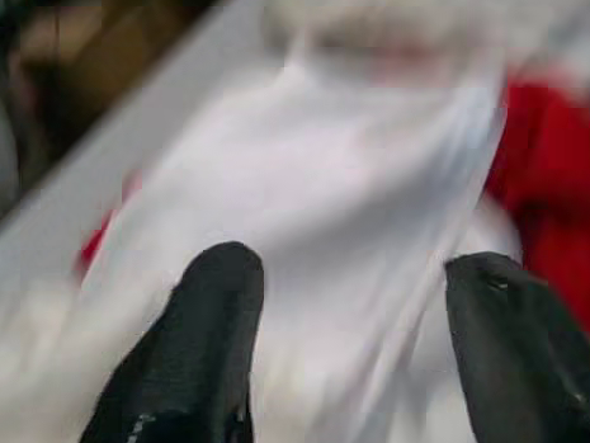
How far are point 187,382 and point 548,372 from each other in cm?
4.5

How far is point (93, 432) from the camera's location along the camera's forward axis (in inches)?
2.38

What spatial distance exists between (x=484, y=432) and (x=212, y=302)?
0.159ft

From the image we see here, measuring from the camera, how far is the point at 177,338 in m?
0.069

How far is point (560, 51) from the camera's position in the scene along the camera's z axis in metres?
0.331

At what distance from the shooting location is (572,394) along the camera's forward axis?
0.061m

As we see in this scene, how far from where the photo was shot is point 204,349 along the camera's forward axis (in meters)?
0.066

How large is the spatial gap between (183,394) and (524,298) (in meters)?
0.050

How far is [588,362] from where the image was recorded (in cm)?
6.4

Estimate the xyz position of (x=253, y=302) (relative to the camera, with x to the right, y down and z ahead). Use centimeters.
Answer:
(-0.7, 1.3, 8.4)

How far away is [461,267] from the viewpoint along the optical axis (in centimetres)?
9.0

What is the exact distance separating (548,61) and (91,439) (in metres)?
0.355

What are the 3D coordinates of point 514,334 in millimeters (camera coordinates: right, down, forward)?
(30, 16, 70)

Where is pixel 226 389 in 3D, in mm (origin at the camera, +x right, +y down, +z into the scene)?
(-9, 21, 65)

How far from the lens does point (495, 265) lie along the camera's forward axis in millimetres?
85

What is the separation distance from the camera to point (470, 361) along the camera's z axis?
87 mm
